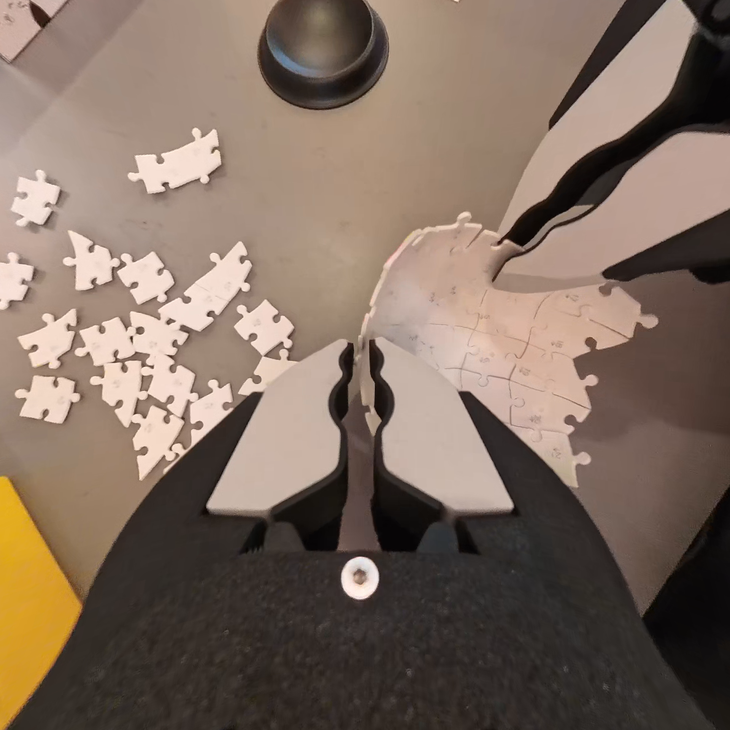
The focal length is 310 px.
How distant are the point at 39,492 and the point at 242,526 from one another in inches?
8.75

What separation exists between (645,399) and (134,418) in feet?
1.011

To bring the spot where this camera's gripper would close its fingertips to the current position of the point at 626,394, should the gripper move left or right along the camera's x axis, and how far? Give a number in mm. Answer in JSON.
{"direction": "right", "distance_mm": 158}

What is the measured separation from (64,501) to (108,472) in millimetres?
31

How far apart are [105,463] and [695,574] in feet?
1.139

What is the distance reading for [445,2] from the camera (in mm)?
216

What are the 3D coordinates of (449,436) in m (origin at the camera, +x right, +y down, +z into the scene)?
(0.022, 0.019, 0.080)

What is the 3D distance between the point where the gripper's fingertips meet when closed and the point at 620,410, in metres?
0.162

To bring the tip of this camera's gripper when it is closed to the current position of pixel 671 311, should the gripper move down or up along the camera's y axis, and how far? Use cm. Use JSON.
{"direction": "up", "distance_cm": 2.3}

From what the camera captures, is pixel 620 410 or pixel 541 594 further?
pixel 620 410

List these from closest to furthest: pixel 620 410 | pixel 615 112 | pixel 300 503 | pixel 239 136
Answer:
1. pixel 300 503
2. pixel 615 112
3. pixel 620 410
4. pixel 239 136

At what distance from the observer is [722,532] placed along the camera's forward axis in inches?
6.67

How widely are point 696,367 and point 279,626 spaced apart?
0.255m

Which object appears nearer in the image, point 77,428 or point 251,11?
point 77,428

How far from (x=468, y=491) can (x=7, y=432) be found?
0.914ft

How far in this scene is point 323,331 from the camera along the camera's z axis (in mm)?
194

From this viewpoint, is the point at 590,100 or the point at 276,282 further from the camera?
the point at 276,282

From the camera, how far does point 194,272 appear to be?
0.201 m

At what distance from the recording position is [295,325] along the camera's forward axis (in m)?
0.195

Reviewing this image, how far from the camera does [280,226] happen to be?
20.3 centimetres

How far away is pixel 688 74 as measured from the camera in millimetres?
85

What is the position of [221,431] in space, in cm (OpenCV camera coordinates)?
(-3.8, 1.8, 8.0)

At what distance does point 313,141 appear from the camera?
0.684 ft

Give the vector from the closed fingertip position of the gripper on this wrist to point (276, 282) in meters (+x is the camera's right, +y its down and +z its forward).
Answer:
(-0.056, -0.044, 0.055)

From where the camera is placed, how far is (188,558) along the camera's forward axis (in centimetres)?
5.5

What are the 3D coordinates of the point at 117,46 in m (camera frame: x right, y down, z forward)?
(-0.179, -0.230, 0.221)

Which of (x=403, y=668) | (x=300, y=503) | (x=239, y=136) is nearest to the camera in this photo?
(x=403, y=668)
